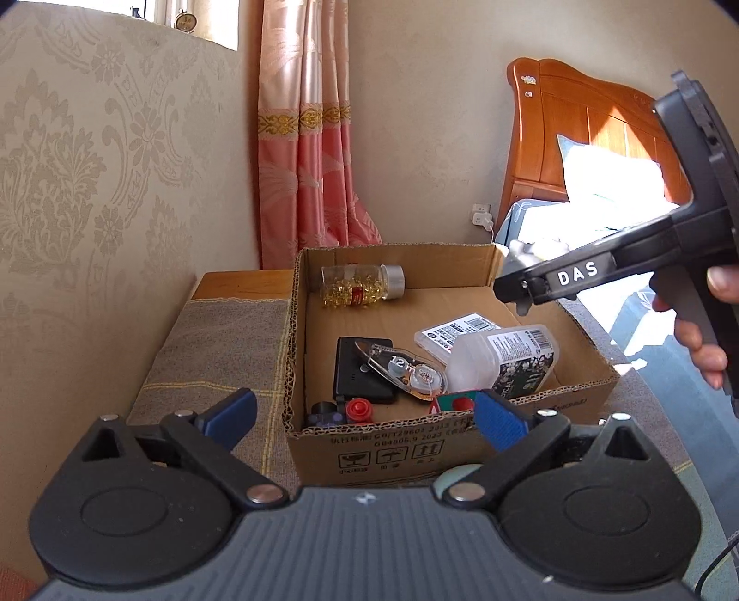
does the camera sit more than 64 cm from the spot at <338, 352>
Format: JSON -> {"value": false}
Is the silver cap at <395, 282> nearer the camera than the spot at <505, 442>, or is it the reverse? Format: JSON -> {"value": "spot at <505, 442>"}
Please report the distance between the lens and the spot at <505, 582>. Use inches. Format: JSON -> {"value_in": 1.4}
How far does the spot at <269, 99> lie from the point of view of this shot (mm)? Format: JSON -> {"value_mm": 660}
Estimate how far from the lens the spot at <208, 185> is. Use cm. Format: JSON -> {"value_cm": 49.6}
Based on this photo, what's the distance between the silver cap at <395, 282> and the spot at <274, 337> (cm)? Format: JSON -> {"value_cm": 14.3}
